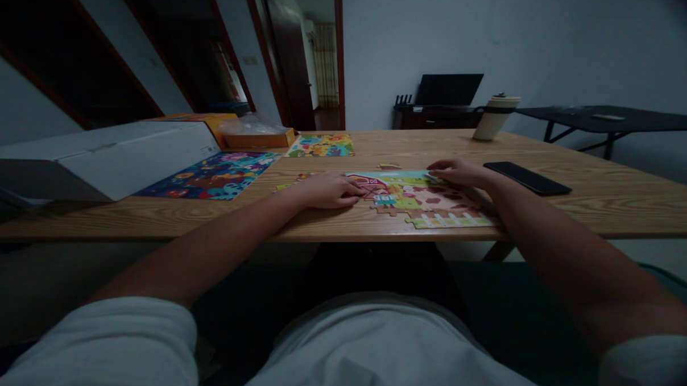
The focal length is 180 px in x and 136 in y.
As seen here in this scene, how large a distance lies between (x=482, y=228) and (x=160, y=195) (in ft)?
2.112

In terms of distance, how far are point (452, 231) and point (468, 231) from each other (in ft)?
0.091

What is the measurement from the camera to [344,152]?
0.601 meters

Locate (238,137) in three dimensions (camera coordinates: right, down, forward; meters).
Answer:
(-0.378, -0.265, 0.640)

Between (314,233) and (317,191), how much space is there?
89 millimetres

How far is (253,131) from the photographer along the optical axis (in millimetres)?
567

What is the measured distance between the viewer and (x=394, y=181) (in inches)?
16.94

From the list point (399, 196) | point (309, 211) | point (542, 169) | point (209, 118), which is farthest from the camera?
point (209, 118)

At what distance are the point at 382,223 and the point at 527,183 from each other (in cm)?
35.8

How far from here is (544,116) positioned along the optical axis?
1389mm

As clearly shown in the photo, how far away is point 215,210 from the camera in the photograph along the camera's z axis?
0.354 meters

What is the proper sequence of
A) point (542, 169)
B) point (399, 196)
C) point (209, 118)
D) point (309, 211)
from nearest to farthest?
1. point (309, 211)
2. point (399, 196)
3. point (542, 169)
4. point (209, 118)

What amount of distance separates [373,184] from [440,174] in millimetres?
147

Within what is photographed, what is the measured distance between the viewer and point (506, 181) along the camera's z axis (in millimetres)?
294

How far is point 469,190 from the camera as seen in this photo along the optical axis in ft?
1.280

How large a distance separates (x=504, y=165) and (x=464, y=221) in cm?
33.1

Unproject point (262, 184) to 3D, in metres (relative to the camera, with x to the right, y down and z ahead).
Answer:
(-0.191, -0.027, 0.428)

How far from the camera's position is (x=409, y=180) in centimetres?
43.2

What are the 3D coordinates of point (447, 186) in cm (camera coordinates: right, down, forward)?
(23.5, -2.0, 40.5)

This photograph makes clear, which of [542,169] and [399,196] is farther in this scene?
[542,169]

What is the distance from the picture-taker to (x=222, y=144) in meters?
0.648

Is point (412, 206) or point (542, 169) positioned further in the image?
point (542, 169)

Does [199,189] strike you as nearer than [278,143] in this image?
Yes
